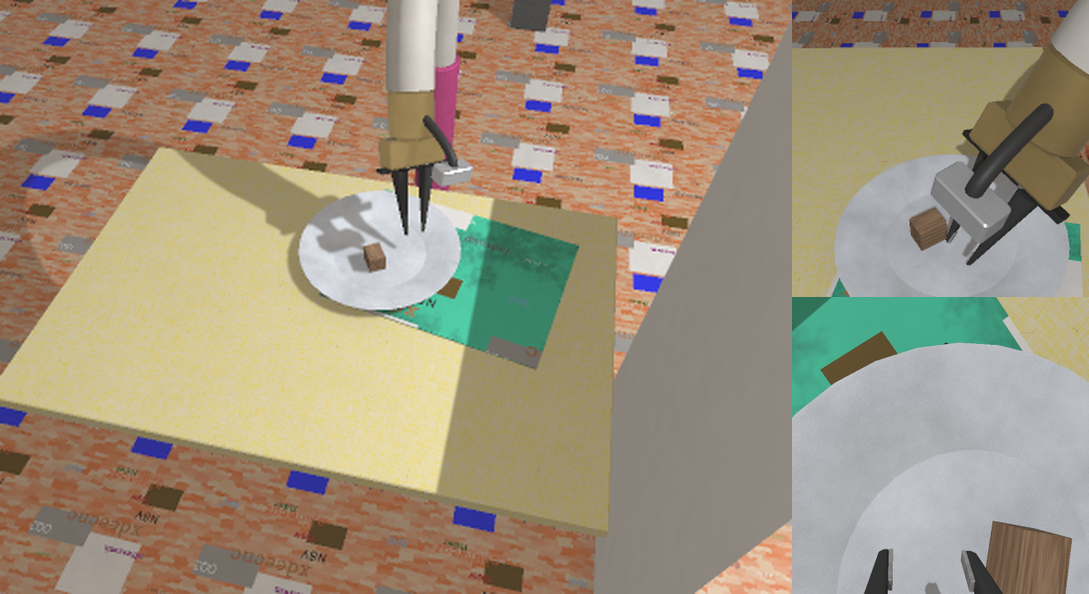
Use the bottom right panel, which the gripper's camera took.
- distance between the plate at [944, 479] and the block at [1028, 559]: 0.056 m.
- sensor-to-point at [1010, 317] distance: 0.211 m.
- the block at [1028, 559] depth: 0.159 m.
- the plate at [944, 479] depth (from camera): 0.179 m.
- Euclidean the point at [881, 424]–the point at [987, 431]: 0.062 m.
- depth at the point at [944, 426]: 0.177 m.
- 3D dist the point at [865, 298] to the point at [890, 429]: 0.077 m.
